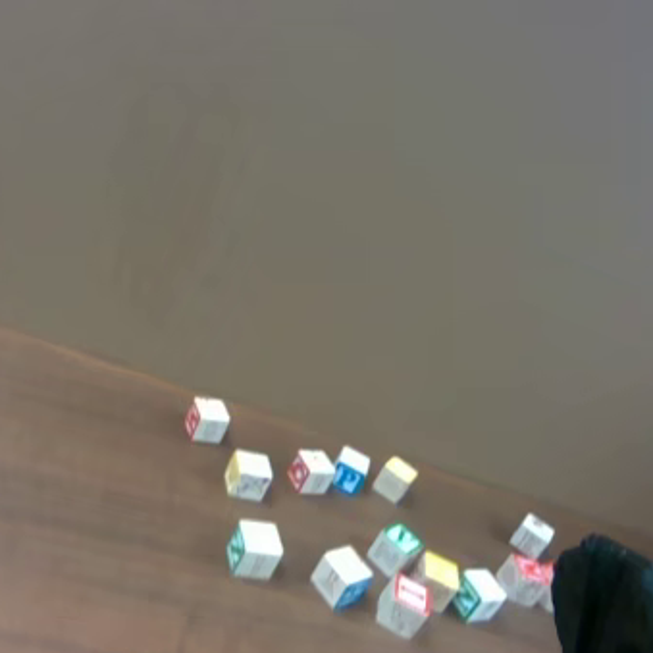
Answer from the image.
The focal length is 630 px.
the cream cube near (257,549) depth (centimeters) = 45.2
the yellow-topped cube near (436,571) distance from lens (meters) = 0.511
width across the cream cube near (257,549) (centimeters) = 4.0
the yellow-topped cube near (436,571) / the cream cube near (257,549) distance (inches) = 6.3
